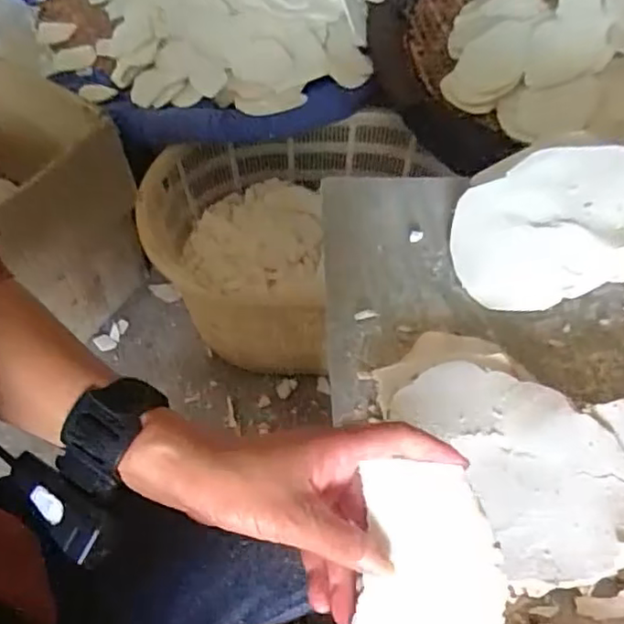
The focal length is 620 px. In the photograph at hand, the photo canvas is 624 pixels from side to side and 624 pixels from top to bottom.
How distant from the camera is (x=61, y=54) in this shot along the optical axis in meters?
1.305

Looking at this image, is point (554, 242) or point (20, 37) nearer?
point (554, 242)

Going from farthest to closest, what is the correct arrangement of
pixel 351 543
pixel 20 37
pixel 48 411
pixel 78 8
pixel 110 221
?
pixel 78 8 > pixel 20 37 > pixel 110 221 > pixel 48 411 > pixel 351 543

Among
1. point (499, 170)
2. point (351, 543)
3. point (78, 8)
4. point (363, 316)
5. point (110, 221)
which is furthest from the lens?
point (78, 8)

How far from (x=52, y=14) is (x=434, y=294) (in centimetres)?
139.2

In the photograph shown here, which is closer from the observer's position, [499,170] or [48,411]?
[48,411]

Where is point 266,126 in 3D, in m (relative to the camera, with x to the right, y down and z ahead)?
(-0.085, -0.323, 1.164)

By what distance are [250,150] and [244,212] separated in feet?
0.371

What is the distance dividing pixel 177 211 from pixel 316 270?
27.0 cm

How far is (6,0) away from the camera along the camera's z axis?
141.9 cm

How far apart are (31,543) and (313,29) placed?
1.071 metres

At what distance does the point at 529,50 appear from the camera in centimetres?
112.9

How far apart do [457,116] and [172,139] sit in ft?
1.645

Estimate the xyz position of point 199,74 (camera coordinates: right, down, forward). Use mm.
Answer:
(-202, -408, 1151)

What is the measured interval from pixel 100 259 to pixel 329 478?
102.5 cm

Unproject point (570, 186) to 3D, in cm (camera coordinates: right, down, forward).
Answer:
(22.1, -10.4, 56.9)

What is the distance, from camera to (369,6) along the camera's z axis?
49.87 inches

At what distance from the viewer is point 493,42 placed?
3.901 ft

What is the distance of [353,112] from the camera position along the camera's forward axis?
1.194 meters

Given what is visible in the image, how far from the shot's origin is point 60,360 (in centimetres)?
32.0

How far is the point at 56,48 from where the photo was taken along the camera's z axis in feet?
4.325

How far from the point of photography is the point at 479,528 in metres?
0.317
